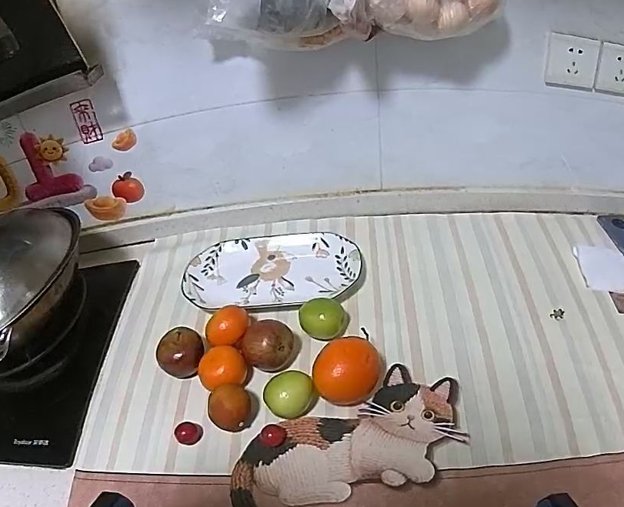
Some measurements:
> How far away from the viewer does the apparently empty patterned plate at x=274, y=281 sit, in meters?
Depth: 0.737 m.
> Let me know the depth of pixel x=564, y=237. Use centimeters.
The camera is 76.3 cm from pixel x=564, y=237.
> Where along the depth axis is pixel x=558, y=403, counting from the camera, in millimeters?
Close to 519 mm.
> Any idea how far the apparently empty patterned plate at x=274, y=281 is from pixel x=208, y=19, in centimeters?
Estimated: 40.3 cm.
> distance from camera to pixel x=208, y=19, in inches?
19.8 in.
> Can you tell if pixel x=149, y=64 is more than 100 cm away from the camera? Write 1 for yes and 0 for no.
0
